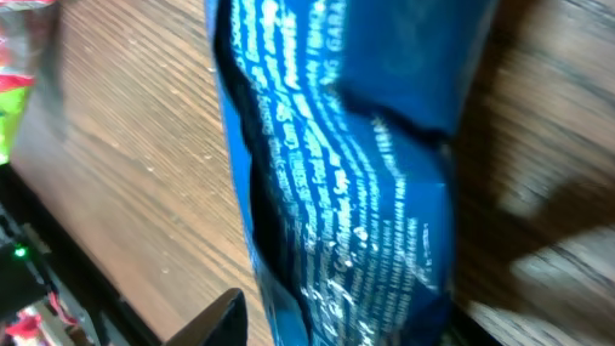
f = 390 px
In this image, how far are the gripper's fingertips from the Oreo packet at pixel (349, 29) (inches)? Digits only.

2.7

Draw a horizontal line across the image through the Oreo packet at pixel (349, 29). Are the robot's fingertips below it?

yes

